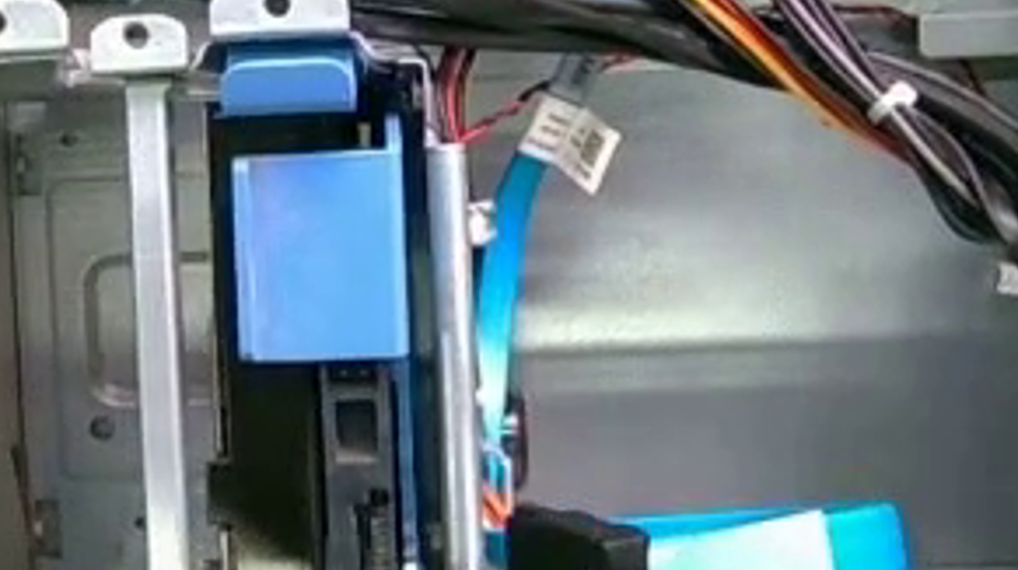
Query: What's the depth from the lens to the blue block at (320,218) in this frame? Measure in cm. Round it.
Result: The blue block at (320,218) sits about 17cm away.
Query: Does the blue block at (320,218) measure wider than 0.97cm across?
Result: Yep
